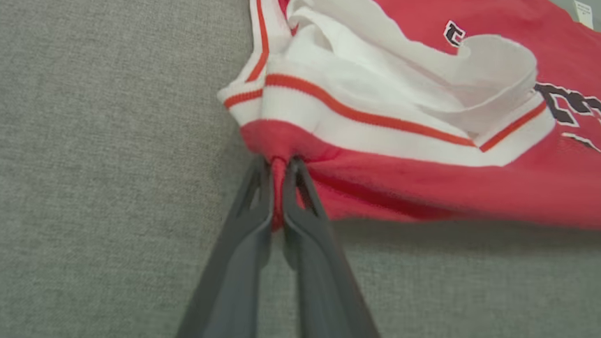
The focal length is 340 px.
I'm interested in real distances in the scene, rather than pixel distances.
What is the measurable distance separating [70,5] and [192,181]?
0.112 m

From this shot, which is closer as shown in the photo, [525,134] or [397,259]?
[397,259]

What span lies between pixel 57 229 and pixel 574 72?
1.238 feet

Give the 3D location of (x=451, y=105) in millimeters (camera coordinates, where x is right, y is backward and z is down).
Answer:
(71, -167, -31)

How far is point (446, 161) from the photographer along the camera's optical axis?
0.492 ft

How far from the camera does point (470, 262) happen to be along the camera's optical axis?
0.173 meters

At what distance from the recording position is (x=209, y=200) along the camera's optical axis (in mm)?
137

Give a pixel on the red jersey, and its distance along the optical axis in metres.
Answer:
(491, 187), 0.158 metres

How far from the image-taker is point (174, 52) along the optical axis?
0.160m

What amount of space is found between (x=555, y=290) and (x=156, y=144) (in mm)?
210

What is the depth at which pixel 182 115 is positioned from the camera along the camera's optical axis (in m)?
0.147

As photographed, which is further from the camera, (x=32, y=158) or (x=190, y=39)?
(x=190, y=39)

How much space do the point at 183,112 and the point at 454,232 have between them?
14.3 centimetres

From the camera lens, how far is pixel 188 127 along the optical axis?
5.74 inches

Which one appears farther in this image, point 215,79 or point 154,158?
point 215,79

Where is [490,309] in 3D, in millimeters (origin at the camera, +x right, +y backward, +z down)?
(87, -167, 65)

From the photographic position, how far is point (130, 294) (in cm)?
11.5

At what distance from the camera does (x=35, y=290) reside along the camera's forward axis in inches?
4.10
